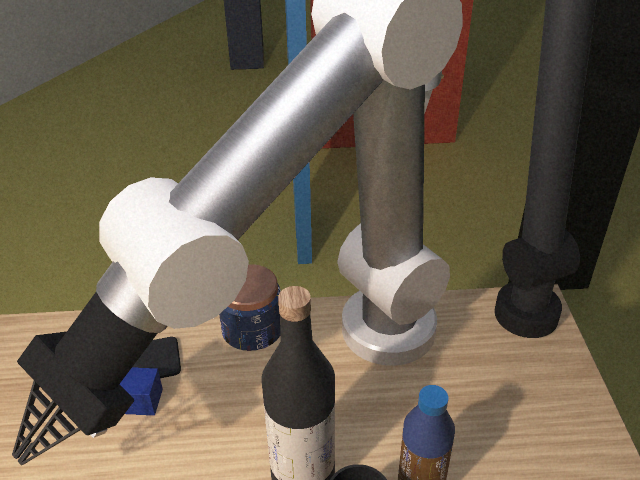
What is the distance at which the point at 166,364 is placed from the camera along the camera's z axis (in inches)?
38.09

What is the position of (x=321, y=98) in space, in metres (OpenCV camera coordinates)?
(0.001, -0.133, 0.656)

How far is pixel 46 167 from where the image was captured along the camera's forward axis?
271.5cm

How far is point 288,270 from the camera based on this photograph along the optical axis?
2236 mm

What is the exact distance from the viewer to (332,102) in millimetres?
660

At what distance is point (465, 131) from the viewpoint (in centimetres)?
288.5

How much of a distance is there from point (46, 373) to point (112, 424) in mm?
83

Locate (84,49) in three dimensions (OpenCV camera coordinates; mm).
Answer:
(-1149, -929, 3410)

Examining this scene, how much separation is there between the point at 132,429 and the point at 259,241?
1.475 meters

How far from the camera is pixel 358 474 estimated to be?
0.754 metres

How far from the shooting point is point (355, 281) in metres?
0.938

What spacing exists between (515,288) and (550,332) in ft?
0.274

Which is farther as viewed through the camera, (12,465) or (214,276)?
(12,465)

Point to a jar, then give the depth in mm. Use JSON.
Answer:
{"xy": [253, 312], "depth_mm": 945}

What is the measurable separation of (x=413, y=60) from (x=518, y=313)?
46.8 cm

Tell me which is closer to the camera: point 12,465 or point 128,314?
point 128,314

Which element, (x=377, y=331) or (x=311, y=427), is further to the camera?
(x=377, y=331)

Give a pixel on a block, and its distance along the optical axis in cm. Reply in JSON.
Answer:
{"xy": [143, 390], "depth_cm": 88.9}

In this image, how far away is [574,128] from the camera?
84.2 centimetres
